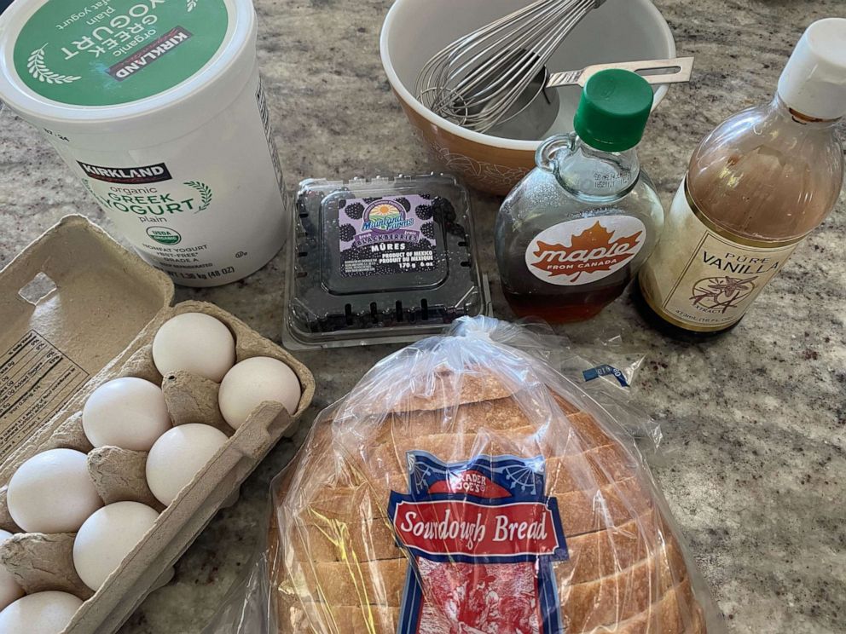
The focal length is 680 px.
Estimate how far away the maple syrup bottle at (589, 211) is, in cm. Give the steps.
Endpoints: (653, 88), (511, 308)
Actual size ~ 20.9 cm
Size in pixels = sqrt((653 - 511)**2 + (308 - 88)**2) = 262 px
Distance = focal length * actual size / size in pixels = 680 * 20.9 / 262 = 54.2 cm
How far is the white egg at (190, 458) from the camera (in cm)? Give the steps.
Endpoints: (216, 428), (154, 496)
Actual size ~ 6.8 cm
Size in pixels = sqrt((216 - 154)**2 + (496 - 428)**2) = 92 px
Distance = focal length * actual size / size in pixels = 680 * 6.8 / 92 = 50.3 cm
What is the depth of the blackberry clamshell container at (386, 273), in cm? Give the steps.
Endpoints: (284, 293), (490, 292)
Actual size ~ 19.3 cm
Size in pixels = sqrt((490 - 284)**2 + (293 - 292)**2) = 206 px
Distance = focal length * actual size / size in pixels = 680 * 19.3 / 206 = 63.7 cm
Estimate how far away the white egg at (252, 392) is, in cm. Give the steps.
Endpoints: (218, 393), (301, 393)
Actual size ~ 6.7 cm
Size in pixels = 301 - 218 = 83 px
Distance = focal length * actual size / size in pixels = 680 * 6.7 / 83 = 54.9 cm
